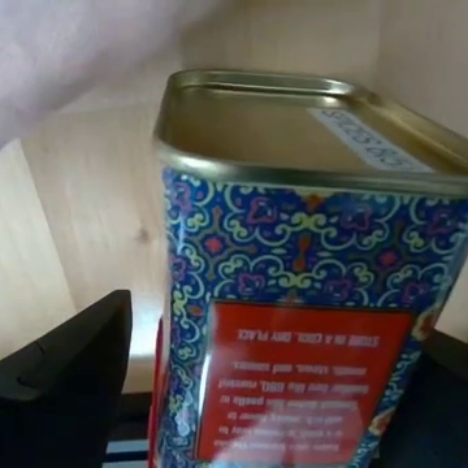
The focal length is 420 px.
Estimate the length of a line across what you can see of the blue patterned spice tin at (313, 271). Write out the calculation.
Actual span ≈ 4.1 cm
Edge pixels: (169, 268), (456, 274)
Span in pixels = √((456 − 169)² + (274 − 268)²) = 287 px
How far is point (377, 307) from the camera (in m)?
0.06
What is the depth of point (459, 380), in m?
0.06
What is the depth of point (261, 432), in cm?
7.5
